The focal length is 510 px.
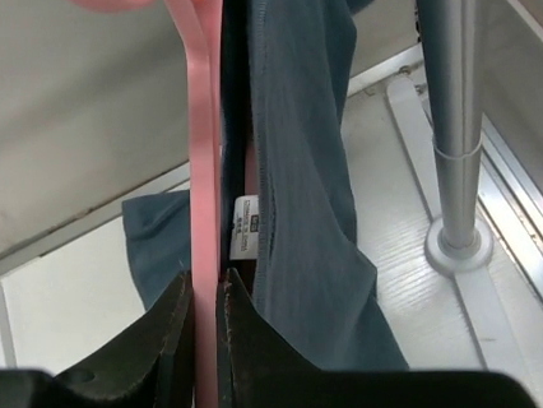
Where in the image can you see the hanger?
[199,134]

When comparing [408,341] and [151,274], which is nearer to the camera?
[408,341]

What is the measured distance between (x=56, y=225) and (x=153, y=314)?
58.7cm

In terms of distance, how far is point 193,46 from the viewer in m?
0.12

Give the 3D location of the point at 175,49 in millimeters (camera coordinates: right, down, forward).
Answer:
(-91, -146, 471)

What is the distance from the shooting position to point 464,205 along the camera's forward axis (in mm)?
351

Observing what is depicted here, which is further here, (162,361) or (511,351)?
(511,351)

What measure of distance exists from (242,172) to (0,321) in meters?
0.56

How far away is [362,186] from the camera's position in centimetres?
54.2

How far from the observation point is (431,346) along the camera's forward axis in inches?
18.56

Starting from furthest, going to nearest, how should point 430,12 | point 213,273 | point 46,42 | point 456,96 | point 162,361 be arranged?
point 46,42
point 456,96
point 430,12
point 213,273
point 162,361

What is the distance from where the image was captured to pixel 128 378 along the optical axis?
7.3cm

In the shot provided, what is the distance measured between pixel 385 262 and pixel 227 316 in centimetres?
42.2

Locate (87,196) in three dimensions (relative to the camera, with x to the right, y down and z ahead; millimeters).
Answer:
(-230, -9, 611)

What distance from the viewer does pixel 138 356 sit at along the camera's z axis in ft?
0.27

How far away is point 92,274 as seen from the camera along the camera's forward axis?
594 millimetres

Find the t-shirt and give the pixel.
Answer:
(307, 121)

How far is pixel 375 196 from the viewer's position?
1.754 ft

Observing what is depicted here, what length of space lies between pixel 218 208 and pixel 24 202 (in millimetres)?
524
